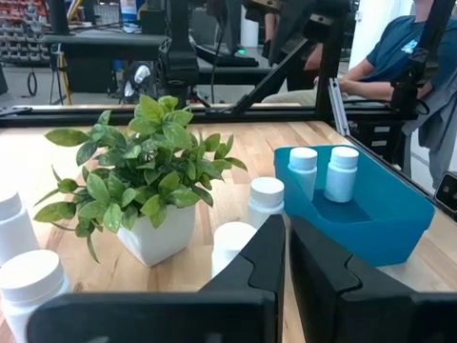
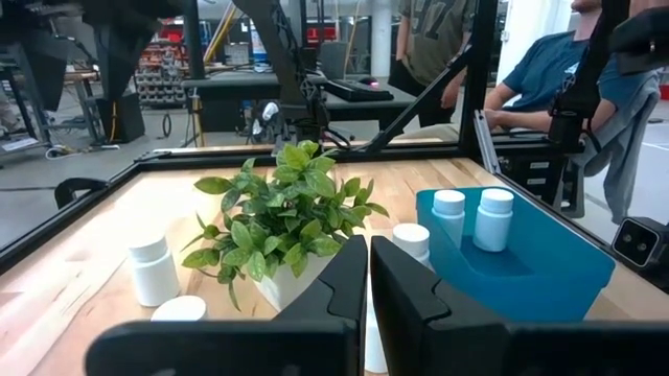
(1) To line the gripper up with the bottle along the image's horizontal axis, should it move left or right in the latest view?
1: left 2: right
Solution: 2
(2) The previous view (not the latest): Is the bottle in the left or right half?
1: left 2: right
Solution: 2
